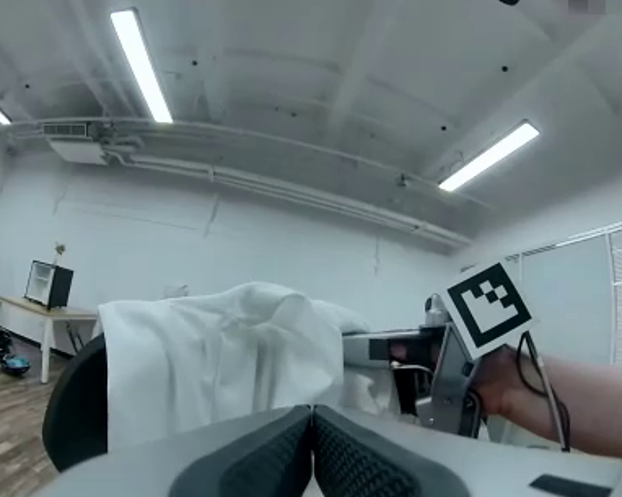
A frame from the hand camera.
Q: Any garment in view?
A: Yes
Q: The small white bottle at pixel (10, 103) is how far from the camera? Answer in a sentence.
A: I can't spot any small white bottle.
